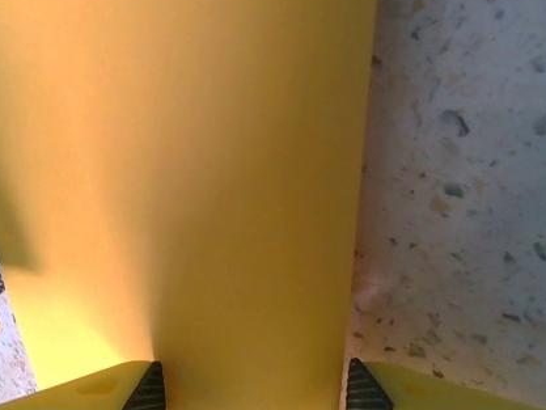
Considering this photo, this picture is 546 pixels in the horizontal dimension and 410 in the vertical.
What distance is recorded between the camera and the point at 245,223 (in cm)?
7.5

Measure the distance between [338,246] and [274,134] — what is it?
0.079 feet

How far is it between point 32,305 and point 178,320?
4.9 cm

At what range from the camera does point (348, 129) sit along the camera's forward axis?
75 mm

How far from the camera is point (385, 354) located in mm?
98

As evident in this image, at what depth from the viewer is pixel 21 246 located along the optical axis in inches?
4.19

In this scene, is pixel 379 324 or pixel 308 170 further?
pixel 379 324

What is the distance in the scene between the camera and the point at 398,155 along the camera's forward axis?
83mm

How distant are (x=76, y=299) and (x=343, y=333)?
0.174 ft

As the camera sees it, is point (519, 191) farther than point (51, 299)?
No

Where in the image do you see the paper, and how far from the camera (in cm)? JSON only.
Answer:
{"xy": [155, 136], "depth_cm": 7.3}

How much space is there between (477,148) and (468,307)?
0.088 ft

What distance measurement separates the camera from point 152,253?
83 millimetres

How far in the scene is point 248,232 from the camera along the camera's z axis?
0.248ft

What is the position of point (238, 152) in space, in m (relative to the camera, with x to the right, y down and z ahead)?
(-0.005, -0.007, 0.070)

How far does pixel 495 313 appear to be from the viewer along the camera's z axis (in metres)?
0.08

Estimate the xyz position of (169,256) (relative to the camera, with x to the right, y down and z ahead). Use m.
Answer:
(-0.016, 0.008, 0.081)
